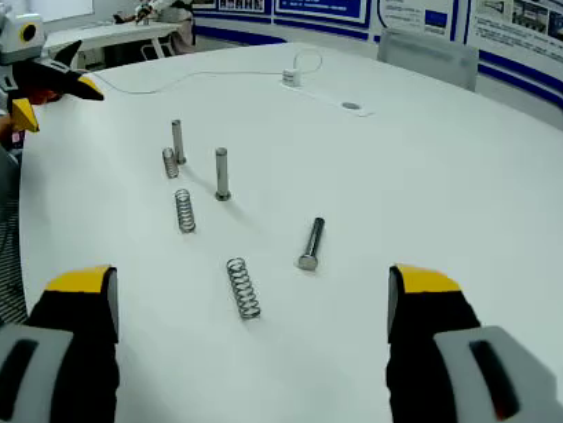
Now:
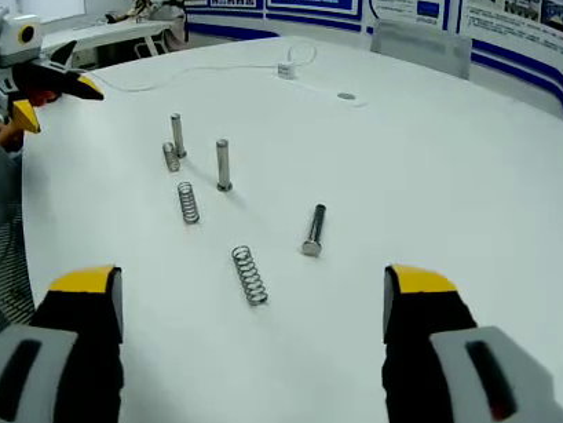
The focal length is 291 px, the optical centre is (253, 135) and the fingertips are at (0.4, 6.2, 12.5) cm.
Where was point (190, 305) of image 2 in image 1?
[183, 314]
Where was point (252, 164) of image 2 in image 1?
[252, 171]
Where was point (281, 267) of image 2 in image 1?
[276, 281]
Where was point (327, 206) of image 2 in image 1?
[325, 219]
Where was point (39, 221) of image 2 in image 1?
[35, 221]
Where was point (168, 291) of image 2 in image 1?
[161, 299]
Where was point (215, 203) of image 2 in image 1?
[212, 212]
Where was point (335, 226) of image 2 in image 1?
[332, 240]
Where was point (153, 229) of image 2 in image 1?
[149, 235]
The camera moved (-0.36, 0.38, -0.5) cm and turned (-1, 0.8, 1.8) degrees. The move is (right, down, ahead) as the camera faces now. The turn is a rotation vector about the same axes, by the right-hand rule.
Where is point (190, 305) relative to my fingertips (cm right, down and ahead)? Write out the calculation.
Same point in image 1: (183, 314)
Lens distortion: too large to triangulate
Estimated depth ≈ 18.5 cm
Right of the camera ≈ -4.7 cm
Down from the camera ≈ 12.5 cm
From the fingertips = (right, down, depth) − fingertips = (-4.7, 12.5, 18.5) − (0.4, 6.2, 12.5) = (-5.1, 6.3, 6.0) cm
Between the fingers? no
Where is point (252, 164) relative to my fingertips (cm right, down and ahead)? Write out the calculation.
Same point in image 1: (252, 171)
Lens distortion: small
With the camera's turn undone = (252, 171) rotated by (1, -0.8, -1.8) degrees = (249, 166)
Shift in x = 249 − 252 = -3 px, too small to triangulate
Estimated depth ≈ 35.9 cm
Right of the camera = (x − centre x) × depth ÷ focal length = (252 − 253) × 35.9 ÷ 291 = -0.1 cm
Down from the camera = (y − centre y) × depth ÷ focal length = (164 − 135) × 35.9 ÷ 291 = 3.6 cm
From the fingertips = (right, down, depth) − fingertips = (-0.1, 3.6, 35.9) − (0.4, 6.2, 12.5) = (-0.5, -2.6, 23.4) cm
Between the fingers? no
